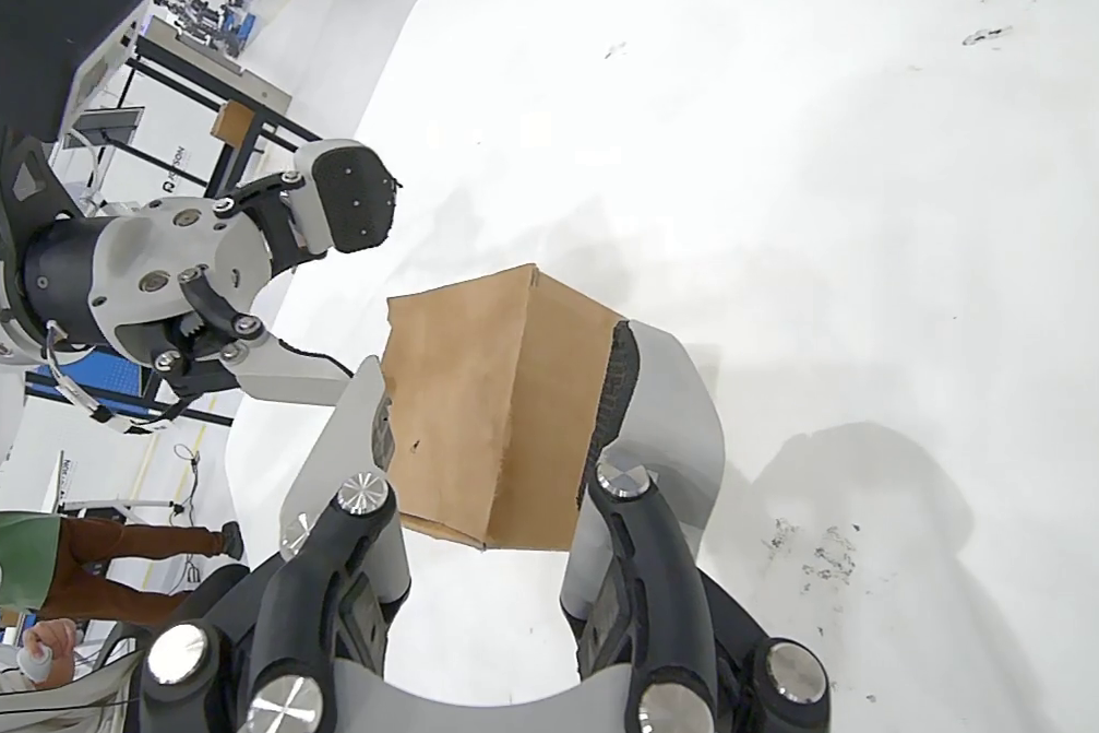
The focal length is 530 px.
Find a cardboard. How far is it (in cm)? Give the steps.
Location: (492, 367)
Edge pixels: (453, 540), (514, 268)
Span in the image = sqrt((514 - 453)^2 + (540 - 268)^2) = 279 px
Real span: about 7.5 cm
Distance from the camera = focal length * real span / span in the image = 530 * 7.5 / 279 = 14.2 cm
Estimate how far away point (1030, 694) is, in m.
0.10
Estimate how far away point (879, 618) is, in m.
0.13
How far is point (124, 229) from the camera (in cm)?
20.9
